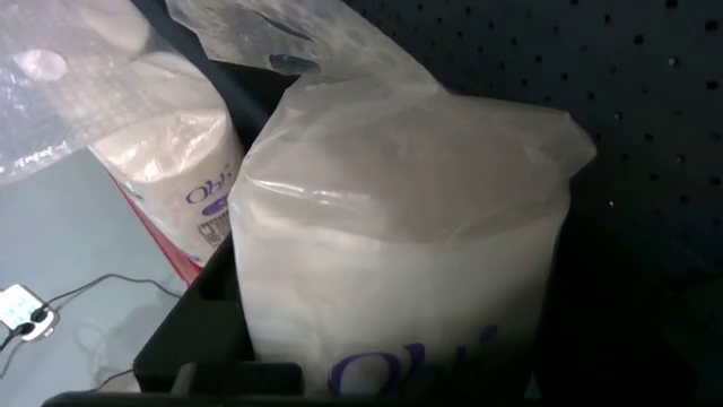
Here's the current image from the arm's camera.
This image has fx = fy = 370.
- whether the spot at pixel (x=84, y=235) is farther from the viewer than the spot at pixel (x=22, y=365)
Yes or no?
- Yes.
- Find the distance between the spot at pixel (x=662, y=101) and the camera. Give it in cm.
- Roughly 23.8 centimeters.
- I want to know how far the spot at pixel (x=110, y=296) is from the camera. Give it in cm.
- Roughly 124.1 centimeters.
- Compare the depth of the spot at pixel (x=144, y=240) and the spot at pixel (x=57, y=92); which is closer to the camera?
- The spot at pixel (x=57, y=92).
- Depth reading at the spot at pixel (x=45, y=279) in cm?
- Roughly 119.5 centimeters.
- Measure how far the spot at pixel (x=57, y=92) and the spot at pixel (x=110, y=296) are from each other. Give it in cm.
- Roughly 132.7 centimeters.
